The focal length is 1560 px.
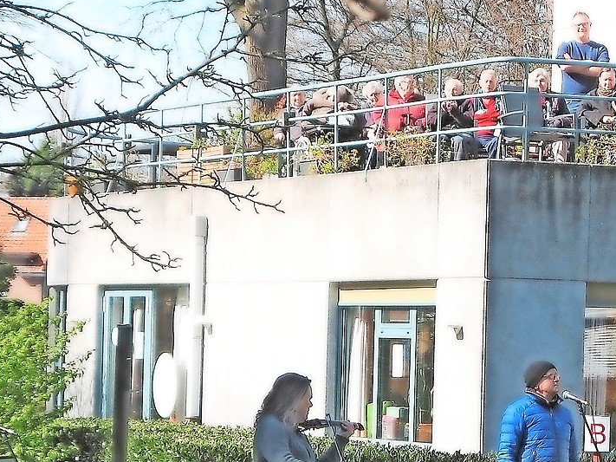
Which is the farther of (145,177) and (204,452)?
(145,177)

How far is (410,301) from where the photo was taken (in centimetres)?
1790

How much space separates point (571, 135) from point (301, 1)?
12242mm

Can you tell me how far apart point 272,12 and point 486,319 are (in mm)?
9043

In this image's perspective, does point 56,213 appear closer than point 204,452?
No

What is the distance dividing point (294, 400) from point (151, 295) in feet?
44.8

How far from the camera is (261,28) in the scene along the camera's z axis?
27.7 ft

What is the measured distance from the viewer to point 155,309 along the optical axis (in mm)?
22724

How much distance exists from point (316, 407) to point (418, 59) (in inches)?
620

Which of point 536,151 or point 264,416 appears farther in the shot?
point 536,151

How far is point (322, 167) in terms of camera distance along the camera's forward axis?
766 inches

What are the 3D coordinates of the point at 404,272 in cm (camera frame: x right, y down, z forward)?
(109, 47, 1771)

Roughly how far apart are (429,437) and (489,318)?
72.5 inches

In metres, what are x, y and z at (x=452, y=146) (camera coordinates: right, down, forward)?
(1.62, -0.94, 17.53)

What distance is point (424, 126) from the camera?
1808 centimetres

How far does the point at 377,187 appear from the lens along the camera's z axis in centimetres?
1817

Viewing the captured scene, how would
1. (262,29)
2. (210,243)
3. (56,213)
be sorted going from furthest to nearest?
1. (56,213)
2. (210,243)
3. (262,29)

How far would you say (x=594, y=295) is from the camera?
17192 millimetres

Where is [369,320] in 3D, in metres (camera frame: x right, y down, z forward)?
(0.74, 1.07, 18.60)

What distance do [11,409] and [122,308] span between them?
501cm

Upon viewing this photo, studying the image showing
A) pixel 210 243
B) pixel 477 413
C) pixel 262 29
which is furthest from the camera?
pixel 210 243

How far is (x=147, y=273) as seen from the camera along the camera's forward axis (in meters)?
22.4

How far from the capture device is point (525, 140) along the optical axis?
16.9 m
